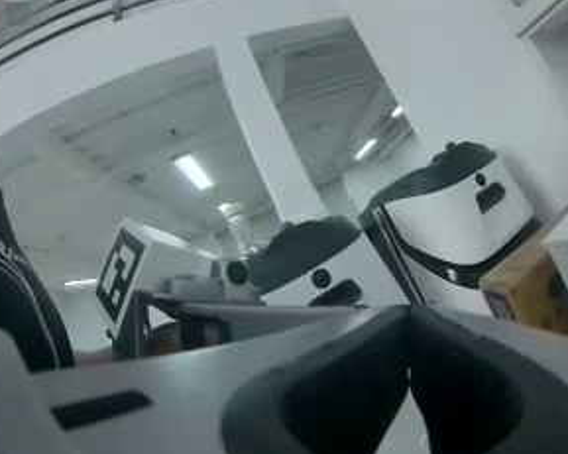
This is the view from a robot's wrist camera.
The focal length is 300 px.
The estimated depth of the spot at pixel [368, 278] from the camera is 872 mm.
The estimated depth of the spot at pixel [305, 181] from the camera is 1641 mm.
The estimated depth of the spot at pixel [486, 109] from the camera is 1032 mm.
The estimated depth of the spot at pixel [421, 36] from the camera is 1211 mm.
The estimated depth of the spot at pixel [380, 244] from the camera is 1261 mm.
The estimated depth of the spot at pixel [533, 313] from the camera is 568 mm.
